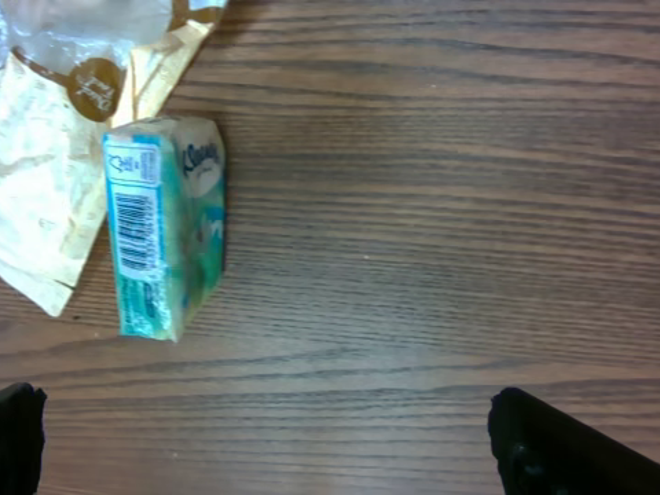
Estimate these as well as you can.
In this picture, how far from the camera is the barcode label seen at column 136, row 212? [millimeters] Roughly 142 millimeters
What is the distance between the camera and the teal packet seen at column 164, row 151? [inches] Roughly 5.3 inches
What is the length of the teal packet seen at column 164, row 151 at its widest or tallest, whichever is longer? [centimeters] Roughly 7.7 centimeters
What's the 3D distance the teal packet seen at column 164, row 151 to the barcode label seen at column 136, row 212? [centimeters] Roughly 2.2 centimeters
